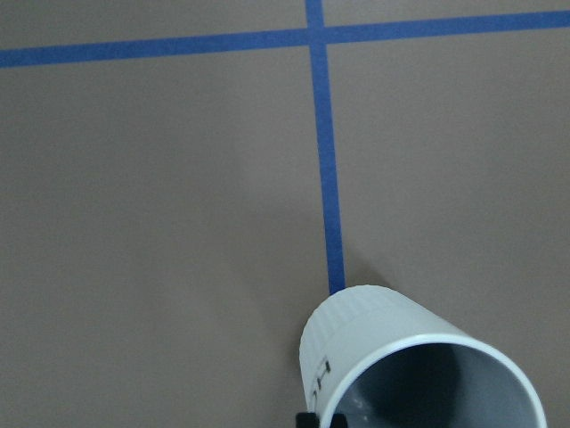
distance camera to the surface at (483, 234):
25.0 centimeters
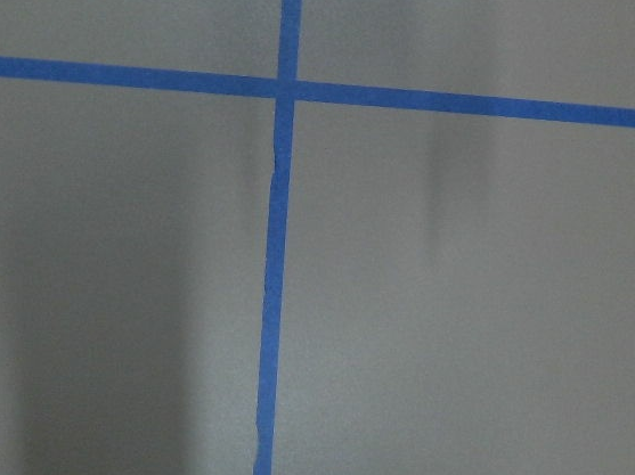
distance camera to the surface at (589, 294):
29.4 centimeters
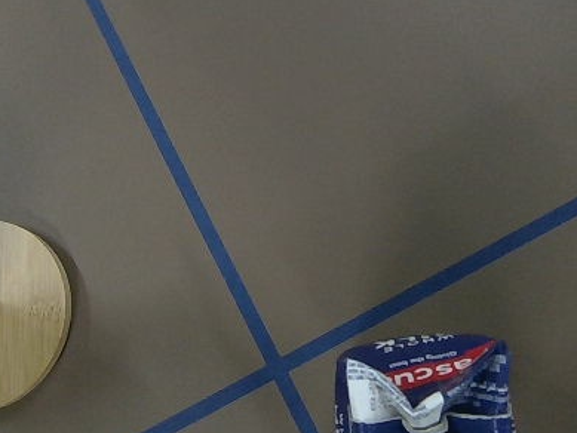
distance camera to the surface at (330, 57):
46.9 centimeters
